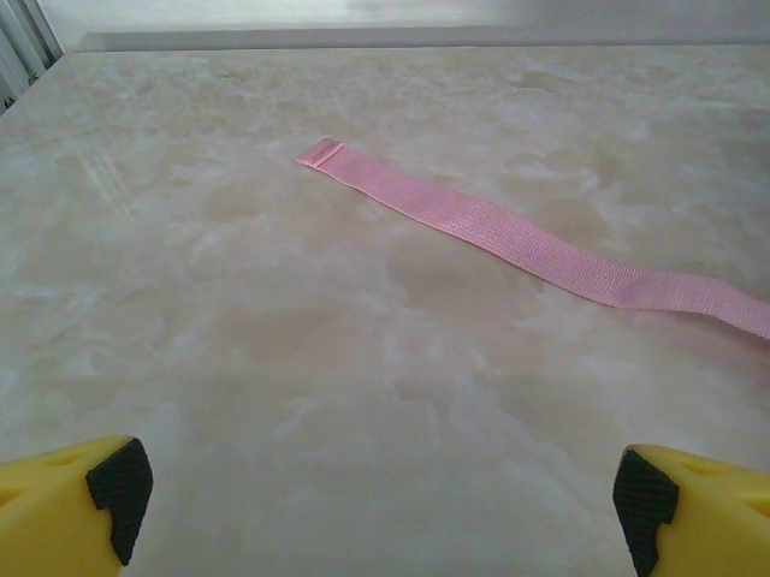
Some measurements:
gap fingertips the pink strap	16.3 cm
